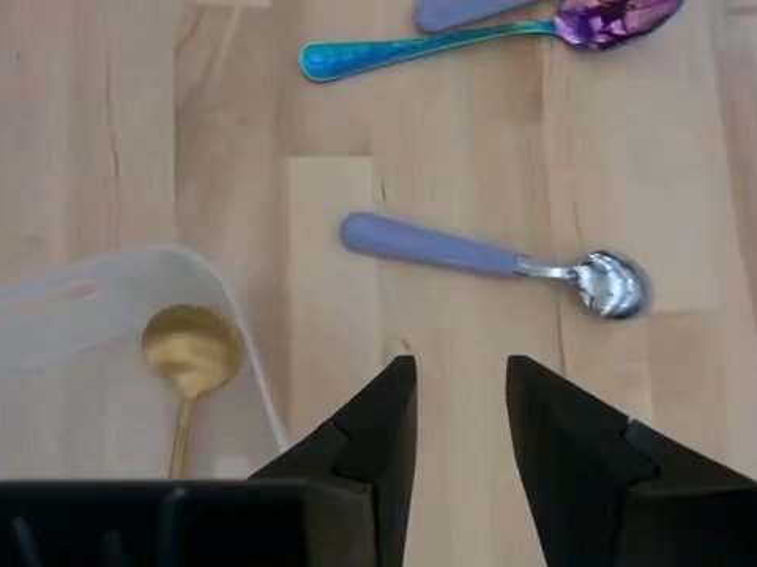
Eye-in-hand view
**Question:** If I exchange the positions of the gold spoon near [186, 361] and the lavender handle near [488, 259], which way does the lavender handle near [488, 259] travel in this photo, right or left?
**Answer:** left

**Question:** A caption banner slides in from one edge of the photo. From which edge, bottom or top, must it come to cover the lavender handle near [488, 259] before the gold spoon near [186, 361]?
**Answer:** top

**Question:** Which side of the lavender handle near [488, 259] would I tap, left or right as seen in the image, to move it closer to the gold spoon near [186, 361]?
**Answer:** right

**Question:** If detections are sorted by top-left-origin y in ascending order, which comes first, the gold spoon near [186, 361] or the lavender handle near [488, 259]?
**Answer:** the lavender handle

